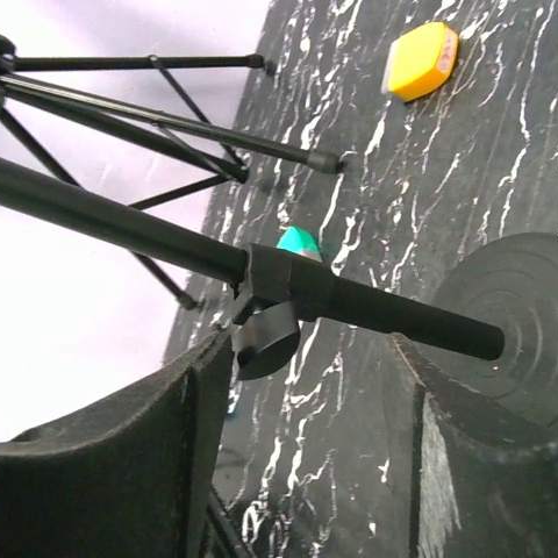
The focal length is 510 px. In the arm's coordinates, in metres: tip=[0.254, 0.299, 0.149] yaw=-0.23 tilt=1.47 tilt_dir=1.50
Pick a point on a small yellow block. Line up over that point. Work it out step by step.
Small yellow block: pixel (426, 47)
Going straight down, the gripper lands at: (303, 343)
Error right in the image ≈ -0.021 m (measured parallel to the ground, though from here the point appears right of the landing spot)
Error up in the image ≈ 0.243 m
Image right, in the arm's axes = (cos(yaw), sin(yaw)) = (cos(-0.23), sin(-0.23)) = (0.974, -0.228)
Image up, in the arm's axes = (-sin(yaw), cos(yaw)) = (0.228, 0.974)
Move = error right × image right + error up × image up = -0.021 × (0.974, -0.228) + 0.243 × (0.228, 0.974) = (0.035, 0.241) m
Target = tip + move = (0.254, 0.299) + (0.035, 0.241) = (0.289, 0.540) m
Length of the move = √(0.035² + 0.241²) = 0.244 m
Lined up to begin with (within 0.02 m)? 0.244 ≥ 0.02, so no
